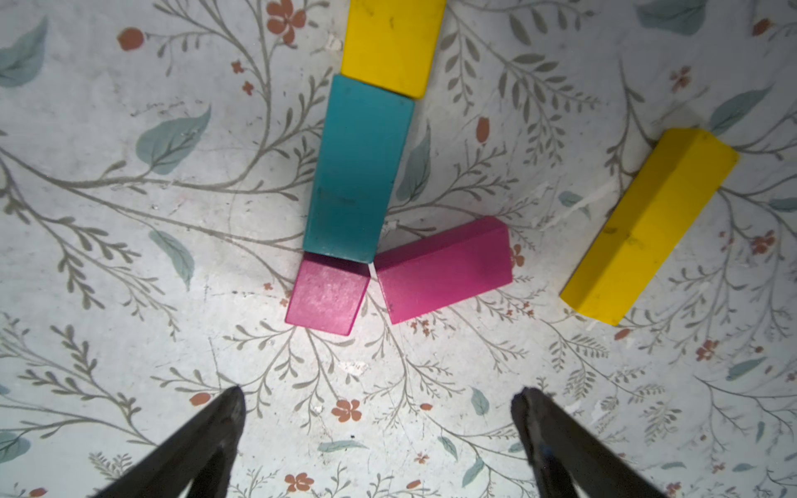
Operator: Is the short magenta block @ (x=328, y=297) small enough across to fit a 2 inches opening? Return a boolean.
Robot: true
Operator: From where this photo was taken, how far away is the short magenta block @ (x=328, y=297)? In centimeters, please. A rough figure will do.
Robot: about 12 centimeters
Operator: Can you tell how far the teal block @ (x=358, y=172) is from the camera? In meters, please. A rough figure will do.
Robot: about 0.10 meters
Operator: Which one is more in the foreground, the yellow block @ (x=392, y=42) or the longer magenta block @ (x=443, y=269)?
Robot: the yellow block
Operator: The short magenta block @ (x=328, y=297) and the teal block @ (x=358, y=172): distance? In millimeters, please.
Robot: about 50 millimeters
